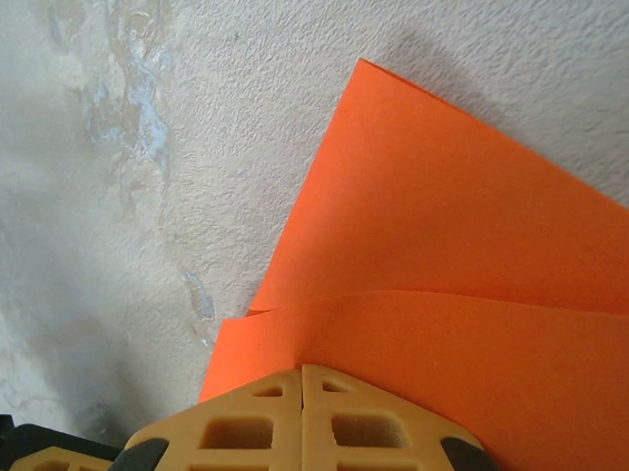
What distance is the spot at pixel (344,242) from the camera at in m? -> 0.078
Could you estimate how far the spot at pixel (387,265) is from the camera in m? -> 0.074
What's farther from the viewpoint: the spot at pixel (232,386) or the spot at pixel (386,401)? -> spot at pixel (232,386)
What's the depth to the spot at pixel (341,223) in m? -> 0.077
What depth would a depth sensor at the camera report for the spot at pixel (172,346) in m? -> 0.128
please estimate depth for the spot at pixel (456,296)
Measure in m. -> 0.068
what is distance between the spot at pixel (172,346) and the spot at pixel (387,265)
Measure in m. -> 0.081
